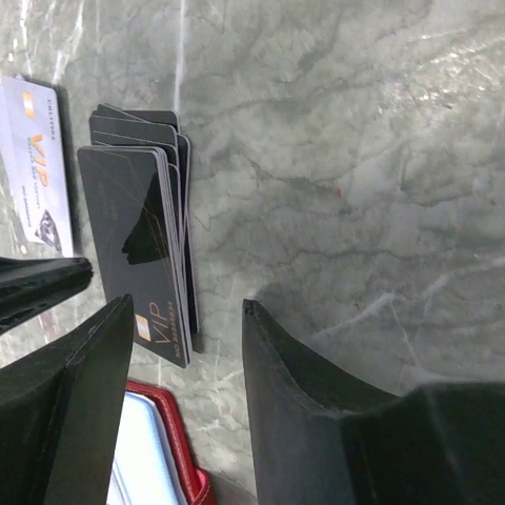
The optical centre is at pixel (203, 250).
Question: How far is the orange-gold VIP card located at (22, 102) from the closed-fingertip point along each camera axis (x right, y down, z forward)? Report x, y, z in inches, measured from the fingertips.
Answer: (-3.2, -3.5, 2.8)

